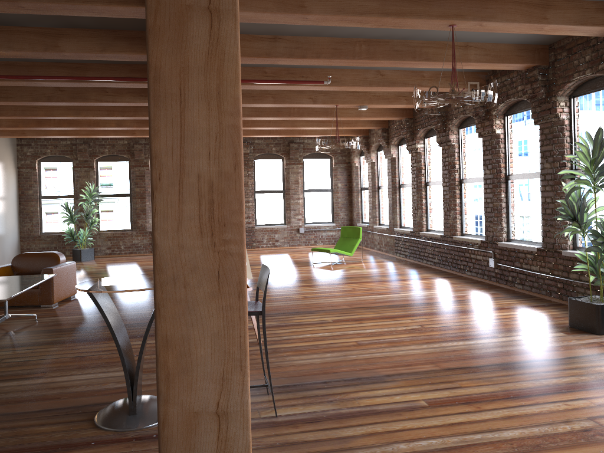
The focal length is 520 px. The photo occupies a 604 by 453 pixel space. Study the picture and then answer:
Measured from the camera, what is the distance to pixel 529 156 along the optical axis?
303 inches

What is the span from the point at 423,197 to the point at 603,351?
6561 millimetres

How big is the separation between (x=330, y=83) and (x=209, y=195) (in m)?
6.42

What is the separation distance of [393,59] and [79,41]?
11.9ft

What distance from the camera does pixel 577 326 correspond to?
5.49 m

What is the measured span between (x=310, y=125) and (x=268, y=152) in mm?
3396

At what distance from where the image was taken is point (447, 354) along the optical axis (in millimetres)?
4772

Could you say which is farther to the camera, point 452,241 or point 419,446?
point 452,241

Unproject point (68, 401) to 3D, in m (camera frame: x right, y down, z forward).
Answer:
(-1.73, 1.48, 3.87)

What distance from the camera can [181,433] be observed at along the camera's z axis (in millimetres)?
1648

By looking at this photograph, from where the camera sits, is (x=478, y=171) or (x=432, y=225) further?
(x=432, y=225)

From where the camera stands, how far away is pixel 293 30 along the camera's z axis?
6008mm

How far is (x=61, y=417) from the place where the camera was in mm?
3581

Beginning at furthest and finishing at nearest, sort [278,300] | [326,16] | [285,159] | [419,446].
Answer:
[285,159] → [278,300] → [326,16] → [419,446]

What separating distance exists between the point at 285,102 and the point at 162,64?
763 centimetres

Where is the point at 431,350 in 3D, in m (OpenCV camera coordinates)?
(1.22, 1.39, 4.91)

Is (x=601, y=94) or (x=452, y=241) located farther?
(x=452, y=241)

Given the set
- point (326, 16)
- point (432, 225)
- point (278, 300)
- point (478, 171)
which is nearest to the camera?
point (326, 16)

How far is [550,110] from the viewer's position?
6884 millimetres

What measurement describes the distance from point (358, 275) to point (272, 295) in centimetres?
236

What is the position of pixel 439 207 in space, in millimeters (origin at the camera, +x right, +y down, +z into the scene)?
(2773, 101, 10564)

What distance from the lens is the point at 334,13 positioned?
15.7 ft

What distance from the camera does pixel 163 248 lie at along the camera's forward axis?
1.64 metres
